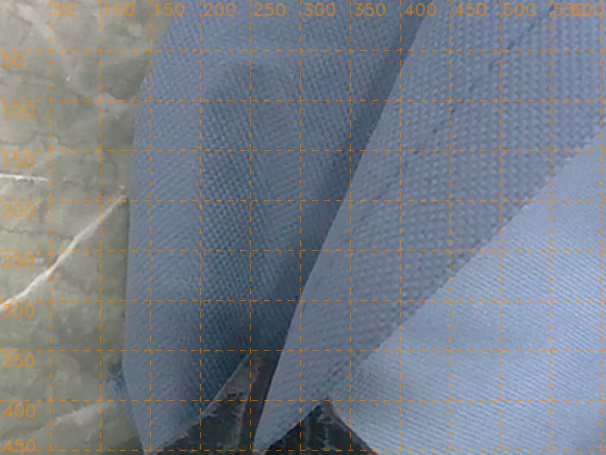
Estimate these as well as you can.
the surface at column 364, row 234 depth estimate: 11.1 cm.
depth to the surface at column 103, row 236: 15.9 cm.
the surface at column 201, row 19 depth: 15.4 cm.
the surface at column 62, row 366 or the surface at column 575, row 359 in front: The surface at column 62, row 366.
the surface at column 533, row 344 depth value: 20.4 cm.
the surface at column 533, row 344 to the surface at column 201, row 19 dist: 12.3 cm.
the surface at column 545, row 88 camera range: 10.6 cm.
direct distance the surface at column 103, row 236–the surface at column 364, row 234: 7.1 cm.
